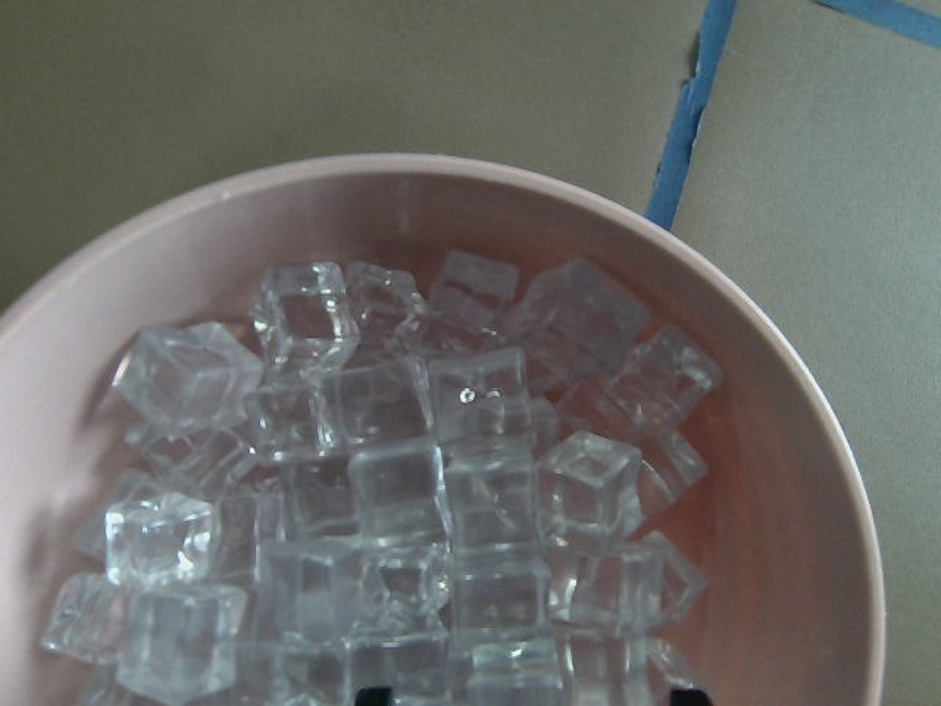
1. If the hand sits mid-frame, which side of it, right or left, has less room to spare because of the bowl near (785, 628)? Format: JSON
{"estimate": "right"}
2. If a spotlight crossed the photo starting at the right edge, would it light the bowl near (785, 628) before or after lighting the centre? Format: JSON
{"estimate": "before"}
